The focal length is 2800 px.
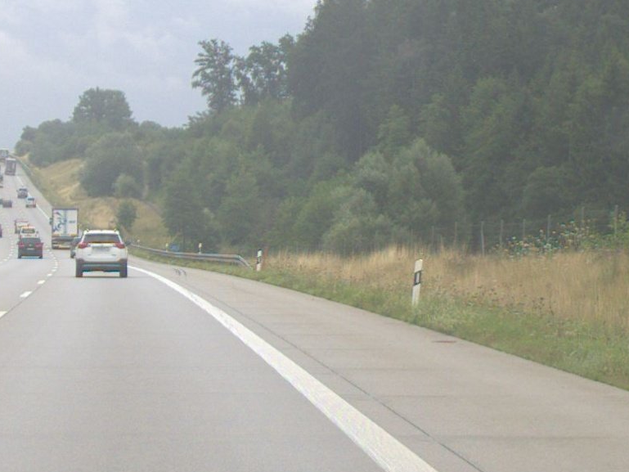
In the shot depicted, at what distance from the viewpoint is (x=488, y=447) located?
63.9 feet

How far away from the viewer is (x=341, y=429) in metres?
21.2

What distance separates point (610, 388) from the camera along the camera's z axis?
26.6 metres

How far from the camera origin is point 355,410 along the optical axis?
76.6 feet

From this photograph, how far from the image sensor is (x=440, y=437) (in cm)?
2026

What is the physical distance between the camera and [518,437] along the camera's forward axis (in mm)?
20316

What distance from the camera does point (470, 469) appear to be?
17.7m
